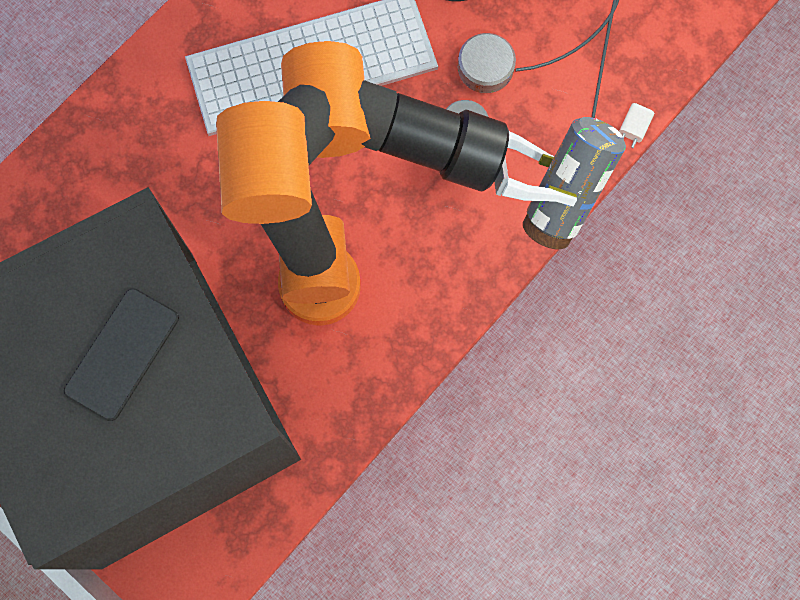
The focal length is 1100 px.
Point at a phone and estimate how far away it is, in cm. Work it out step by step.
Position in the image: (121, 354)
Opposite edges: (87, 408), (155, 300)
Span in pixels = sqrt((155 - 87)^2 + (408 - 300)^2) = 128 px
Actual span ≈ 14.4 cm
Distance = focal length * actual span / span in pixels = 1100 * 14.4 / 128 = 123.8 cm
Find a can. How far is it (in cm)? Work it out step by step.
Position in the image: (486, 63)
Opposite edges: (487, 33), (487, 92)
Span in pixels = 92 - 33 = 59 px
Actual span ≈ 8.9 cm
Distance = focal length * actual span / span in pixels = 1100 * 8.9 / 59 = 165.9 cm
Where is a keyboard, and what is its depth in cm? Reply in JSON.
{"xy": [259, 56], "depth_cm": 165.2}
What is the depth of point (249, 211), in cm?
108.7
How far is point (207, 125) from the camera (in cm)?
162.9
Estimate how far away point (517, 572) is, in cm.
226.5
